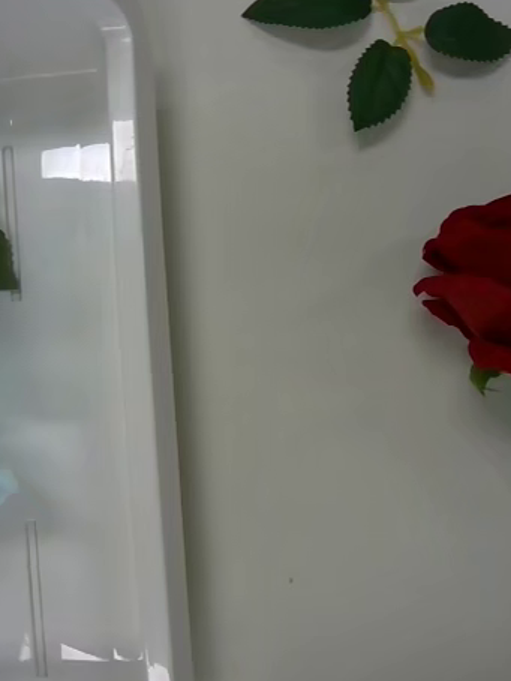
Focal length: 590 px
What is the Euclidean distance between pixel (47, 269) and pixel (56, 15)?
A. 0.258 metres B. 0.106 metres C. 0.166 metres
B.
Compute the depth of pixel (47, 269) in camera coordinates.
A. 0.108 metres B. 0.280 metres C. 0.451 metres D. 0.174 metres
B.
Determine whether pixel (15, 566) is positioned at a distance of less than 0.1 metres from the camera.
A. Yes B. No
B.
